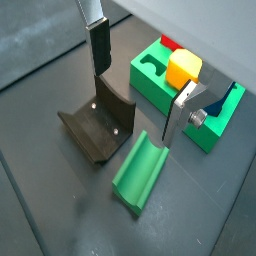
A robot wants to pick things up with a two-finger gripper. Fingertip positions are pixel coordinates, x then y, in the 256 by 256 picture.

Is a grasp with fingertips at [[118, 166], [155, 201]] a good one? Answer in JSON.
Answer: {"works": true}

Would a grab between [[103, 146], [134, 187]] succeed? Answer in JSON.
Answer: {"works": false, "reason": "slips"}

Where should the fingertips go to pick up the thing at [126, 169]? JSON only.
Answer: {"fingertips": [[123, 158], [159, 189]]}

